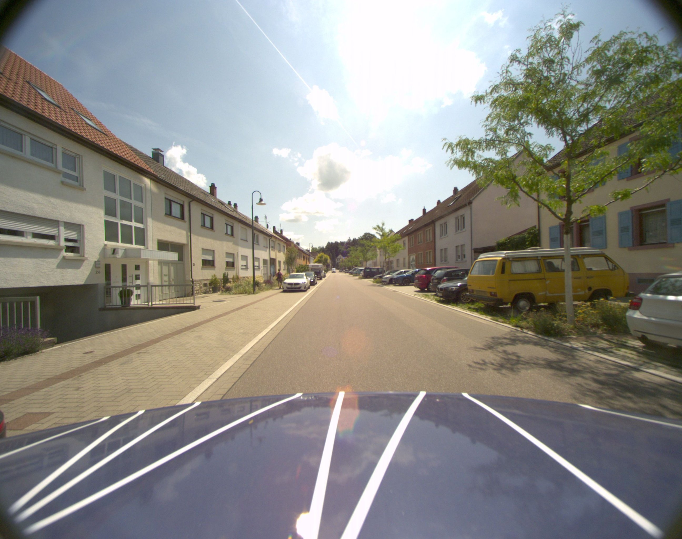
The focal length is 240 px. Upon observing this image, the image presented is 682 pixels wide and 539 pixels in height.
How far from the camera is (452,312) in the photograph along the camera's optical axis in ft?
29.7

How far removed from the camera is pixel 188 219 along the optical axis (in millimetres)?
15878

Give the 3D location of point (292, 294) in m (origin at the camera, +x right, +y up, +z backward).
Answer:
(-3.52, -1.58, -17.02)

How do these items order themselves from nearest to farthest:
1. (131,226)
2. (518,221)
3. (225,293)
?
(131,226) → (225,293) → (518,221)

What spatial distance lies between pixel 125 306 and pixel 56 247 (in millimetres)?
3036

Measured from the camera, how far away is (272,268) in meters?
35.9

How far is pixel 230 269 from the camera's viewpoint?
71.2ft

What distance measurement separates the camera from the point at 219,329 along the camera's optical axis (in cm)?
700

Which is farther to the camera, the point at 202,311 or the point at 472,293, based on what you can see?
the point at 202,311

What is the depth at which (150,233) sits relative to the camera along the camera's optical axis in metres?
12.7

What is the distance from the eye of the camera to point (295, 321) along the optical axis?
8048mm

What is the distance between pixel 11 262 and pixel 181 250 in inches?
333

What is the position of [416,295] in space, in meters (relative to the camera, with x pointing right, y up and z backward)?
(4.46, -1.41, -14.33)

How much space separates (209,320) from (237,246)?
16520mm

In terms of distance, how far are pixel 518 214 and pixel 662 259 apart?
1340cm

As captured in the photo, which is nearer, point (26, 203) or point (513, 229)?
point (26, 203)

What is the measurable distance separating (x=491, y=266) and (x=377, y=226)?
67.8 ft

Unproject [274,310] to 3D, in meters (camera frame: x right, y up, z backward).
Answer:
(-2.95, -1.65, -10.48)

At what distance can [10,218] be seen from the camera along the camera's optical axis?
7345 millimetres

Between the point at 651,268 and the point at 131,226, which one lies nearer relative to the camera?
the point at 651,268

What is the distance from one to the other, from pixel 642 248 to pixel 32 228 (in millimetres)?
22589

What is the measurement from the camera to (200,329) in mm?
7108

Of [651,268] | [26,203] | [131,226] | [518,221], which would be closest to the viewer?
[26,203]
